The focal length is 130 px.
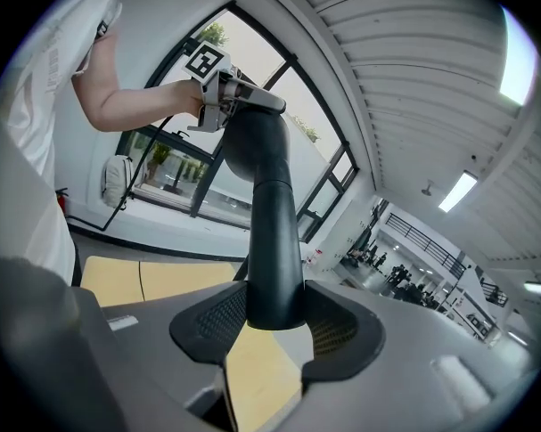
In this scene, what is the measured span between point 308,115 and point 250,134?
192.5 centimetres

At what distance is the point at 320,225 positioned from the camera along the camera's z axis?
293.9cm

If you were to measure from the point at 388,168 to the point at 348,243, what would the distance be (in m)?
1.887

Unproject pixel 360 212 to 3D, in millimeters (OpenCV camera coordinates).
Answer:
(1831, -73, 2422)

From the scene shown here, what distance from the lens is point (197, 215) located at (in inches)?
58.70

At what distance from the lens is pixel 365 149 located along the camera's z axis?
196.7cm

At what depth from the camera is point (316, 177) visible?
7.235ft

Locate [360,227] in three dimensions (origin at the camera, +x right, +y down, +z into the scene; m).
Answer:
(1.981, 0.257, 2.615)

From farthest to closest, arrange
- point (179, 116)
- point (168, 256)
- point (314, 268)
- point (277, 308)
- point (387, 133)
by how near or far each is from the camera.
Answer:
point (314, 268) > point (387, 133) > point (168, 256) > point (179, 116) > point (277, 308)

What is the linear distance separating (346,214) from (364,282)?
2.324 metres

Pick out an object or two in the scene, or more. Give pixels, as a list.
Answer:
- dark tube (275, 231)

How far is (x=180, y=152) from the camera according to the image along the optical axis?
1.106 metres

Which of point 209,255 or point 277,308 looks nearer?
point 277,308

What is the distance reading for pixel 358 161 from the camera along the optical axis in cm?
240.7

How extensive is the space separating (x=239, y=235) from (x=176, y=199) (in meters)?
0.880

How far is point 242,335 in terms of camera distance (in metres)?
0.367

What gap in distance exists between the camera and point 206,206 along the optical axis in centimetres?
157.3

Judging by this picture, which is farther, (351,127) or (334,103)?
(351,127)
